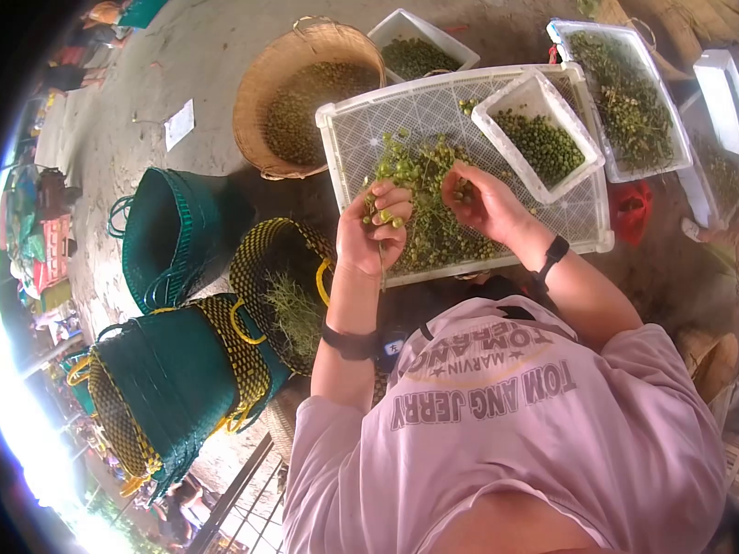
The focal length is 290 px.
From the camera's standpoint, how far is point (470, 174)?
32.3 centimetres

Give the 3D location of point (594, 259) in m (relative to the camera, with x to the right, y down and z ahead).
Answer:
(1.071, -0.098, 1.050)

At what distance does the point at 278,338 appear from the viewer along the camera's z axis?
4.149 feet

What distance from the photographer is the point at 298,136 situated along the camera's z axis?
1.066m

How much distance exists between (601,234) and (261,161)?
1220 mm

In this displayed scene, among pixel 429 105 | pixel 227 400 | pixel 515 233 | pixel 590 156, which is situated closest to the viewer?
pixel 515 233

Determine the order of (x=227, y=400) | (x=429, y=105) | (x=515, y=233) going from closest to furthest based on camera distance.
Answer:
(x=515, y=233), (x=429, y=105), (x=227, y=400)

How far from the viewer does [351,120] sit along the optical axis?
793 millimetres

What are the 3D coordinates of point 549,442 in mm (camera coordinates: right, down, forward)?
(124, 121, 148)

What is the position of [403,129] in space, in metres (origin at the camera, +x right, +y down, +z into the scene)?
(0.087, -0.444, 0.770)

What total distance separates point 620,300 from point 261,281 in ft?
4.618

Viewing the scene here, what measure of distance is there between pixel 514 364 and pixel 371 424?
13.8cm

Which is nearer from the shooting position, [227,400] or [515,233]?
[515,233]

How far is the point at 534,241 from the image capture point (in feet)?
1.037

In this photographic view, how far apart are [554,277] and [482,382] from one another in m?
0.188

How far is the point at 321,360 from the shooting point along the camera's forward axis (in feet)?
1.264

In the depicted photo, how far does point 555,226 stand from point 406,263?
0.480m

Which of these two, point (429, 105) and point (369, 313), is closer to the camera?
point (369, 313)

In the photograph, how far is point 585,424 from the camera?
0.448 feet

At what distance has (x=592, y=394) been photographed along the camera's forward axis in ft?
0.500

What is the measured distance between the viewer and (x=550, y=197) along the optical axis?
2.007 ft

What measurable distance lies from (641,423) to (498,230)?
0.290 meters

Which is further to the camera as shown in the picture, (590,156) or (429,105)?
(429,105)
